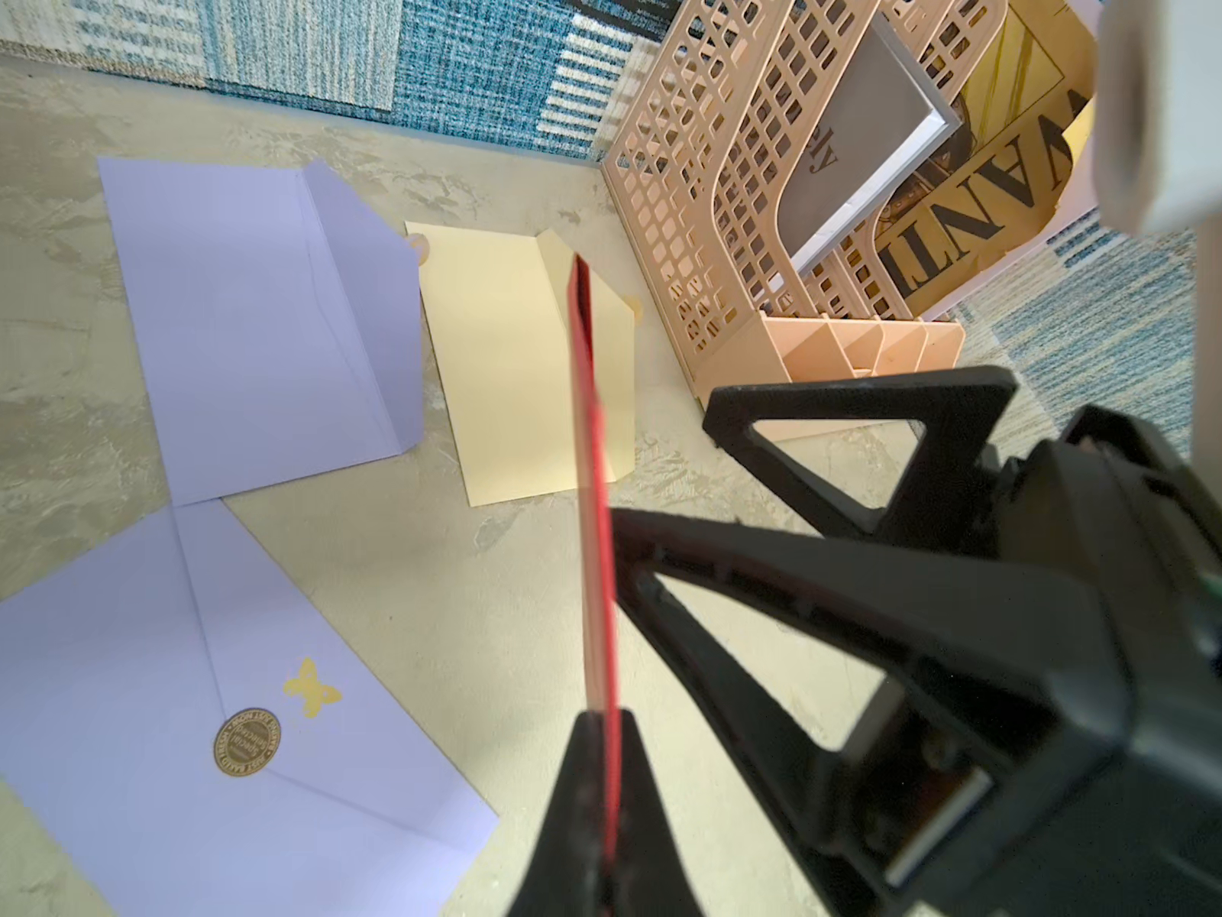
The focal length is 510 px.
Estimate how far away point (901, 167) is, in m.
0.405
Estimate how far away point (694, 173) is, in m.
0.431
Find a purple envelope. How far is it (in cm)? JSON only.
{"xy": [270, 275], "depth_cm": 32.3}
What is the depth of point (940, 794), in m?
0.072
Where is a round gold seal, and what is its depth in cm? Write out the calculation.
Location: (245, 746)
Edge pixels: (223, 723), (269, 760)
Span in the image = √((269 - 223)² + (760 - 723)²) = 59 px
Actual span ≈ 2.5 cm
Depth = focal length × actual span / span in the image = 510 × 2.5 / 59 = 21.6 cm
